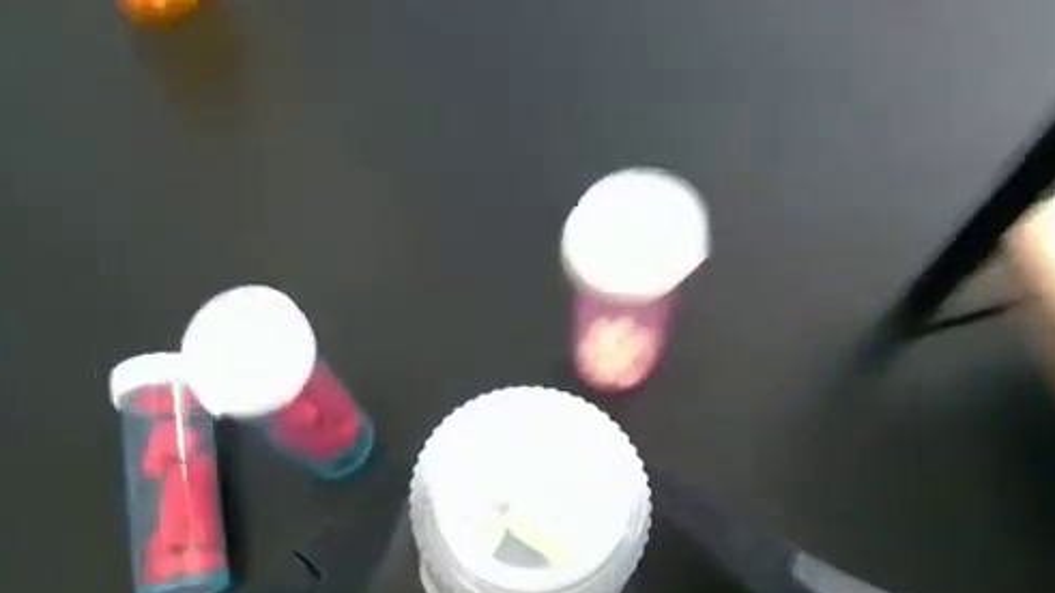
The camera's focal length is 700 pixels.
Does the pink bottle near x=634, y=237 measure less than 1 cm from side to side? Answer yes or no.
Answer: no
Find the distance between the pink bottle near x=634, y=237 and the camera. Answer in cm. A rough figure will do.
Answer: 14 cm
